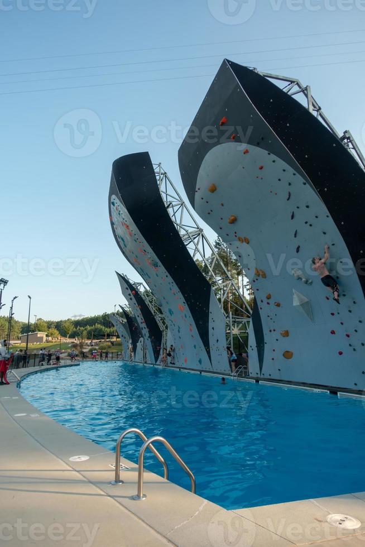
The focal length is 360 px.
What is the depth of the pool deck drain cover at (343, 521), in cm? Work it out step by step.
Edge pixels: (326, 517), (361, 526)
Real size ~ 23.1 cm
Size in the image = sqrt((361 - 326)**2 + (526 - 517)**2) = 36 px
Depth = focal length * real size / size in the image = 360 * 23.1 / 36 = 231.0 cm
